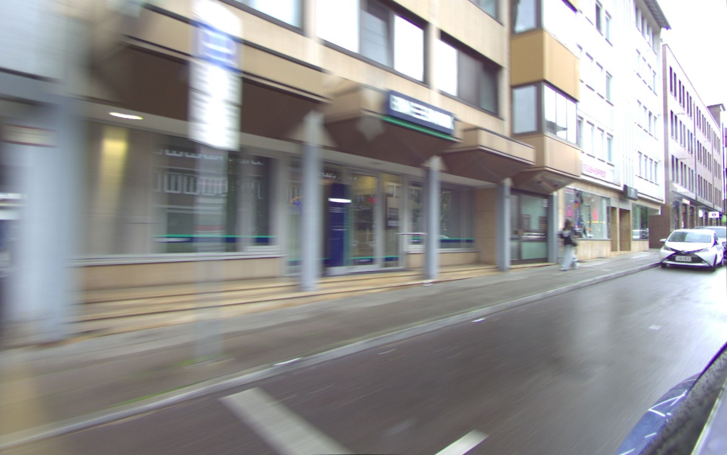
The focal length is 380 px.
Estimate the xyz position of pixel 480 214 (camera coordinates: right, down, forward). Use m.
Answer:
(3.95, -0.26, 12.15)

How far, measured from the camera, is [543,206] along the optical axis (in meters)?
13.6

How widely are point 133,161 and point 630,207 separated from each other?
23.0 meters

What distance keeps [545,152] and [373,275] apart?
268 inches

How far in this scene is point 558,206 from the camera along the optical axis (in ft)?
45.9

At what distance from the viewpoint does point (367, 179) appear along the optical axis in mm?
11154

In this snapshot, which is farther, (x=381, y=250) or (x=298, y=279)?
(x=381, y=250)

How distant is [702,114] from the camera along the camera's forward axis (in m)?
37.2

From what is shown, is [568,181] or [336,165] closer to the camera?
[336,165]

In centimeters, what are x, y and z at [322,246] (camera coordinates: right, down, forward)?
(-81, 50, 843)

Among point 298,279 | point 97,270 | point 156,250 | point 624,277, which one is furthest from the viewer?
point 624,277

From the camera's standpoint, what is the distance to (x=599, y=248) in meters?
16.7

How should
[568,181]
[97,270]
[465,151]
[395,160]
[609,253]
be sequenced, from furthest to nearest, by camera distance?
[609,253], [568,181], [465,151], [395,160], [97,270]

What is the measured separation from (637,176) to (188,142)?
22683 mm

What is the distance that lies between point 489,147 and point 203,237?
6.63 m

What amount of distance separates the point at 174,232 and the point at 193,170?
113cm

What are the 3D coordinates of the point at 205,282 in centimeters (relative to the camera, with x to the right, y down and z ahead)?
(-263, 97, 646)

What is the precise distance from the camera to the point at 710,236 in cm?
1494

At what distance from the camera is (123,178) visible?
230 inches

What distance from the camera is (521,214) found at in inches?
494

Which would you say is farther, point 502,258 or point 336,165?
point 502,258

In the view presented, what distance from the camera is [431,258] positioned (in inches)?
361

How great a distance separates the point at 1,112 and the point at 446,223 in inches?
405
